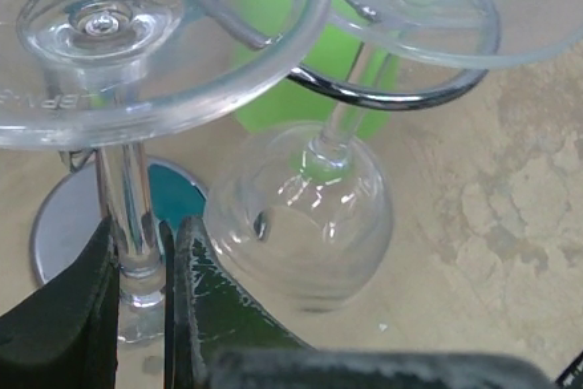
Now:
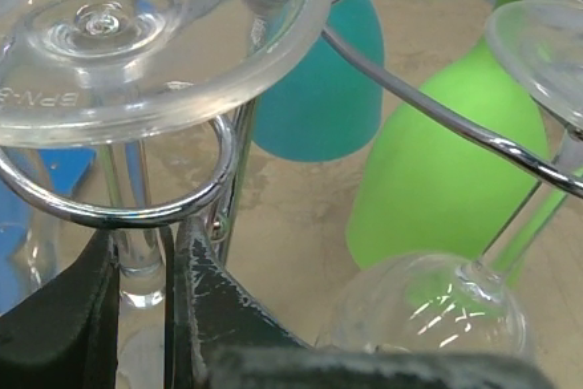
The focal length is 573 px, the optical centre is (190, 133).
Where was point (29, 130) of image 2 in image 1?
moved
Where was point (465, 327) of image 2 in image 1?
[321, 189]
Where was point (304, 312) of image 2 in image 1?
[219, 160]
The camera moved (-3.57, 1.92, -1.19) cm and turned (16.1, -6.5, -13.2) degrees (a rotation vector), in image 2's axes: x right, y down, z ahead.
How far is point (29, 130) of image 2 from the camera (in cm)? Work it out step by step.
Match in image 1: it moved, so can't triangulate
Estimated depth ≈ 6.9 cm
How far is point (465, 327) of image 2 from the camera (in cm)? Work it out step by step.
Match in image 1: (321, 189)
Lens distortion: small
Without the rotation = (321, 189) rotated by (-16.1, 6.5, 13.2) degrees = (367, 406)
Parallax in x = 367 - 465 = -98 px
Pixels from centre = 367 - 190 = 177 px
Depth = (focal length · move right - pixels from centre · move ahead) / parallax = (573 · (-3.57) - 177 · (-1.19)) / (-98) = (-2045.61 - (-210.63)) / (-98) = -1834.98 / (-98) = 18.7 cm
